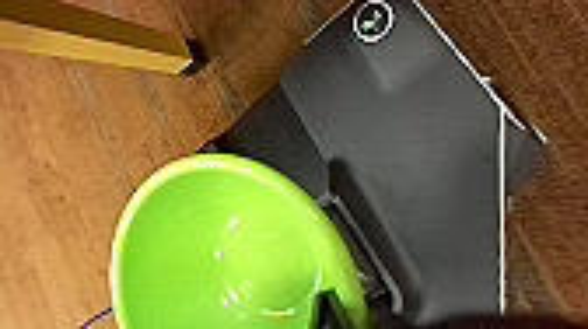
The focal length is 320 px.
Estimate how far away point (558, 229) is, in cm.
57.9
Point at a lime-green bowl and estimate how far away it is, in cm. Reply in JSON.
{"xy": [232, 246], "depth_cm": 16.4}
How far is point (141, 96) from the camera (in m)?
1.095
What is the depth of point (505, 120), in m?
0.356
